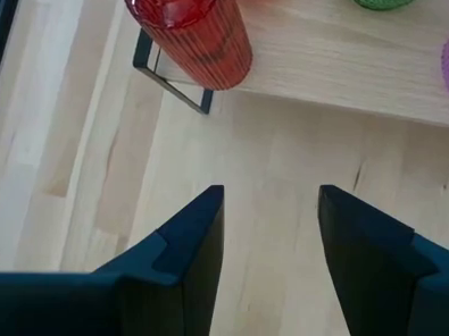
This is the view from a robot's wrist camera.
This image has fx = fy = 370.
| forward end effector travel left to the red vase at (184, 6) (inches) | 3 |
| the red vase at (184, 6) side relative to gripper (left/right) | left |
